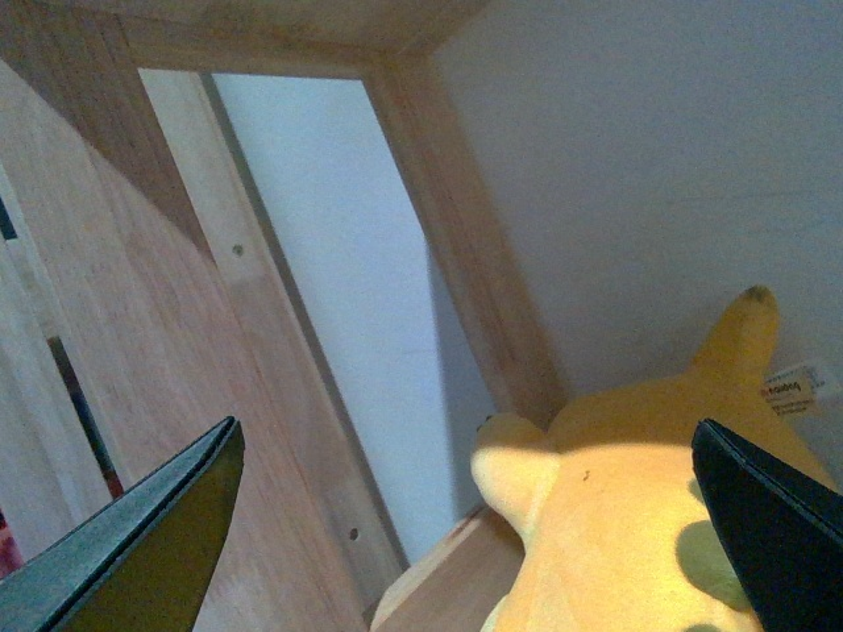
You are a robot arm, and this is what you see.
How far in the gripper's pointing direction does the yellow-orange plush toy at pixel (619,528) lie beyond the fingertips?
40mm more.
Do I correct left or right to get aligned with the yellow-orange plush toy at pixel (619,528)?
Confirmed: right.
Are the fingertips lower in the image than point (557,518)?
No.
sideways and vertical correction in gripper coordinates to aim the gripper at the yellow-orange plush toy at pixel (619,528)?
You'd move 58mm to the right and 76mm down.
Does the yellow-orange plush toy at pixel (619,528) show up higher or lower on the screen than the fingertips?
The yellow-orange plush toy at pixel (619,528) is lower in the 2D image.
